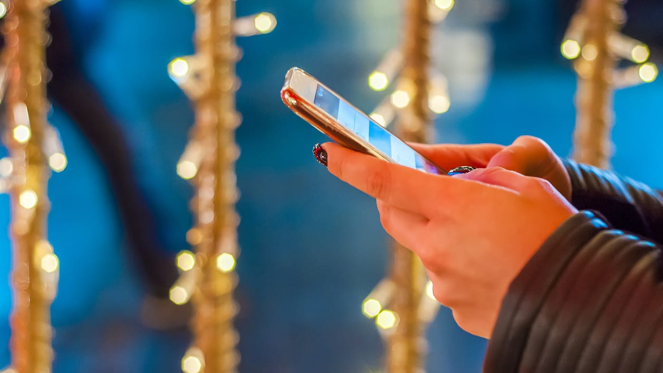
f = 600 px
(1) Camera distance of the phone screen near <371, 131>?
Solution: 37.8 centimeters
